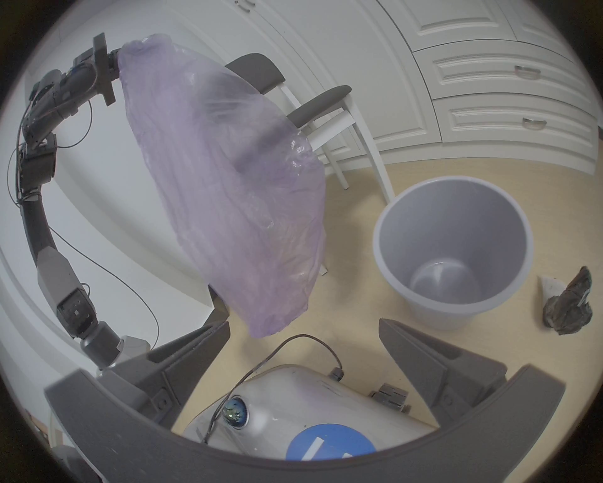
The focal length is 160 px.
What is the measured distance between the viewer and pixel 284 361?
1.442 ft

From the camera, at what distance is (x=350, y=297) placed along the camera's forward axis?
45.5 centimetres

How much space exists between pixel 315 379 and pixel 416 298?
158 mm

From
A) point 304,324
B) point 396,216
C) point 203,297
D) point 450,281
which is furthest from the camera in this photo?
point 203,297

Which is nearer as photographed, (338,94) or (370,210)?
(338,94)

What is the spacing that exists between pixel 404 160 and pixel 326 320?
785 millimetres

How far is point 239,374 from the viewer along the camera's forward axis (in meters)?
0.49

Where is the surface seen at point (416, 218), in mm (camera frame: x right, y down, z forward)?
(223, -46, 275)

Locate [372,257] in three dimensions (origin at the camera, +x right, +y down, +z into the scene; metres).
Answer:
(0.224, 0.049, 0.492)

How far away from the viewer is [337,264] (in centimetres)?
56.3

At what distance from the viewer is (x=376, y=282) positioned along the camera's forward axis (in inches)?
17.03

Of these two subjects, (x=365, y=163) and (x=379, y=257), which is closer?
(x=379, y=257)

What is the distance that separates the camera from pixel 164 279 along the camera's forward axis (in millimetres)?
592

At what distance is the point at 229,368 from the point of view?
21.28 inches

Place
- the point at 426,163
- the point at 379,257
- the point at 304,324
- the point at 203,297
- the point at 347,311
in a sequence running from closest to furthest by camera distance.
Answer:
the point at 379,257
the point at 347,311
the point at 304,324
the point at 426,163
the point at 203,297

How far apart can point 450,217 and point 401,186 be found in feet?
1.34

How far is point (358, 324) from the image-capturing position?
0.39m

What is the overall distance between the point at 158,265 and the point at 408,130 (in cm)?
132.0

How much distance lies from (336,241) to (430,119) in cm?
61.9

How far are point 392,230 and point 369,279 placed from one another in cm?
22.8

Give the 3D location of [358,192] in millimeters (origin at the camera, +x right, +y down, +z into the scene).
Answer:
(275, -239, 744)

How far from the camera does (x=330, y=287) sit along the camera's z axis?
519 millimetres

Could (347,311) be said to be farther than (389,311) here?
Yes
